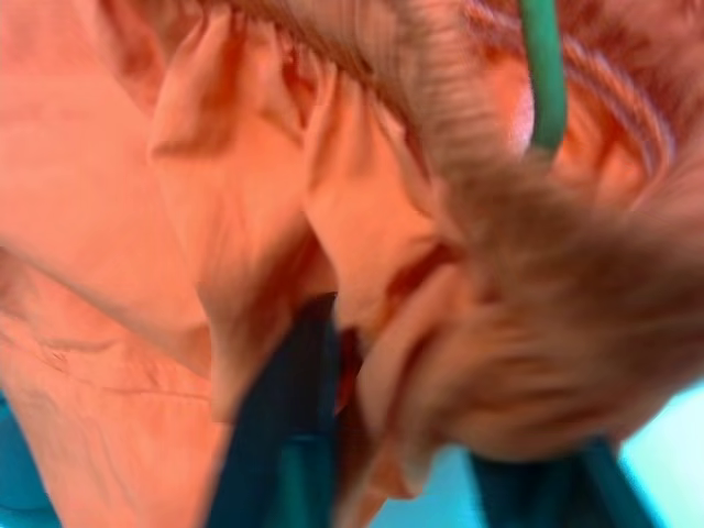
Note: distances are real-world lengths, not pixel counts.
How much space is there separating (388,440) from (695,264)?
53mm

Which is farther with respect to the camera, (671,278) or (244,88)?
(244,88)

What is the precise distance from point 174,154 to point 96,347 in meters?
0.078

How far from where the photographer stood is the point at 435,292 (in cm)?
7.2

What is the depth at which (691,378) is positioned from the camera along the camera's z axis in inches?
2.67

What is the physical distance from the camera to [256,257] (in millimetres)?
84

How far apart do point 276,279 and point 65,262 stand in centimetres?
7.0

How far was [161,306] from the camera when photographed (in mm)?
104

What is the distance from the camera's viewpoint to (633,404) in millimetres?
68

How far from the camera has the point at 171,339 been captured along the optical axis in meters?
0.105

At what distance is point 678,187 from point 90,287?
131 mm

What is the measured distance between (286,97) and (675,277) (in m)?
0.075

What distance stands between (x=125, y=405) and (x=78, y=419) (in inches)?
0.93

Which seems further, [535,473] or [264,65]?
[264,65]

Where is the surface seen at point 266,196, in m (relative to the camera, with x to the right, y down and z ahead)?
(-0.017, -0.014, 0.086)

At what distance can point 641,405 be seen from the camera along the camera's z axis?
0.223 feet

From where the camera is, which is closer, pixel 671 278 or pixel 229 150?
pixel 671 278

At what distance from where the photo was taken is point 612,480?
0.185ft

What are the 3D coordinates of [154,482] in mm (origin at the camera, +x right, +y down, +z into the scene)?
(-56, 62, 121)

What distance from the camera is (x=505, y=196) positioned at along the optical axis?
72 millimetres

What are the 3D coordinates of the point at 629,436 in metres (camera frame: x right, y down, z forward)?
(0.045, 0.027, 0.068)
